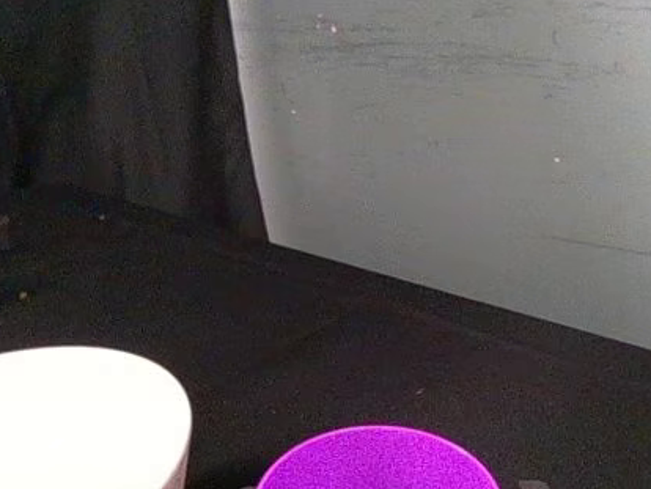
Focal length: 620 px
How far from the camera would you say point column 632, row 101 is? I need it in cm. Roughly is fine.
I'd estimate 62 cm.

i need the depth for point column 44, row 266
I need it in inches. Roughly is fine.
Somewhere near 22 in.

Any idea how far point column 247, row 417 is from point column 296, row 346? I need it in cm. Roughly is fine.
Roughly 7 cm in a straight line.

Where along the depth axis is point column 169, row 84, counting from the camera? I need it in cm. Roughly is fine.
Around 91 cm.

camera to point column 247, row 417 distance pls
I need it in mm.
Estimated at 349 mm.

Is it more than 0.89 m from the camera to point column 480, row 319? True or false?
False

